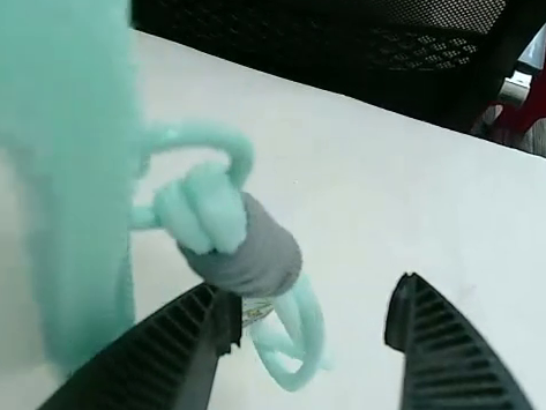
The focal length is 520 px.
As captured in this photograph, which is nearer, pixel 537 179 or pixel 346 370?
pixel 346 370

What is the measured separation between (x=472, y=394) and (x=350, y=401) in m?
0.143

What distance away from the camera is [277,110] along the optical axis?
0.310 metres

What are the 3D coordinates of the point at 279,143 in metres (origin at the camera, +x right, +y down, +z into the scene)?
(0.004, -0.035, 0.295)

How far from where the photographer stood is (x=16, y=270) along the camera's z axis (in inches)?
8.93

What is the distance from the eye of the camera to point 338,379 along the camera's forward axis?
224 mm

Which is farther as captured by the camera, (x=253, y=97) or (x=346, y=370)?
(x=253, y=97)

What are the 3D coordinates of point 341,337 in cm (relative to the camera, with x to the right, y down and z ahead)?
(3.1, 6.0, 23.5)

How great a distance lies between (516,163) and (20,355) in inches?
11.27

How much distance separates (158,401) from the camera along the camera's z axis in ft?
0.300

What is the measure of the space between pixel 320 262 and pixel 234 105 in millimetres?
110

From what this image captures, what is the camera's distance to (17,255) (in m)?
0.231

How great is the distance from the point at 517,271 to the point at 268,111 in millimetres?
162

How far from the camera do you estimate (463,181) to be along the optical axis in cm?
30.3

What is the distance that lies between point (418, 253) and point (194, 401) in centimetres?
18.9

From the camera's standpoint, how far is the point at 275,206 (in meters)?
0.271

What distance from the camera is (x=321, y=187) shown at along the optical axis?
0.927 ft

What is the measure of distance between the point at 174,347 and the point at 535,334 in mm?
211

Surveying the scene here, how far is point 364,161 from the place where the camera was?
11.79 inches

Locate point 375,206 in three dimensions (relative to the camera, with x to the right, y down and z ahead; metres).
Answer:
(0.056, 0.001, 0.282)
